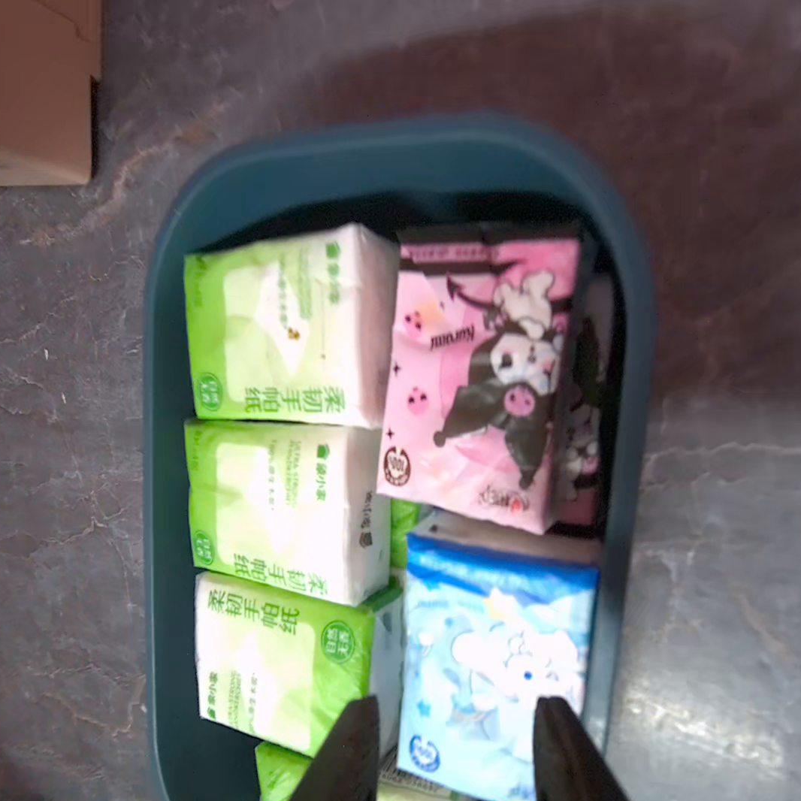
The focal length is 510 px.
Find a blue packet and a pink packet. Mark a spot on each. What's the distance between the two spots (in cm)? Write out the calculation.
Blue packet: at (500, 612), depth ≈ 13.5 cm
Pink packet: at (485, 298), depth ≈ 12.7 cm
Offset across the image ≈ 7.6 cm
Depth offset = 13.5 − 12.7 = 0.8 cm
Total distance = √(offset across the image² + depth offset²) = √(7.6² + 0.8²) = 7.6 cm
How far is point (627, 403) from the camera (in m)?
0.11
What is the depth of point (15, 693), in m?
0.37
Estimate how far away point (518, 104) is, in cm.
17.9
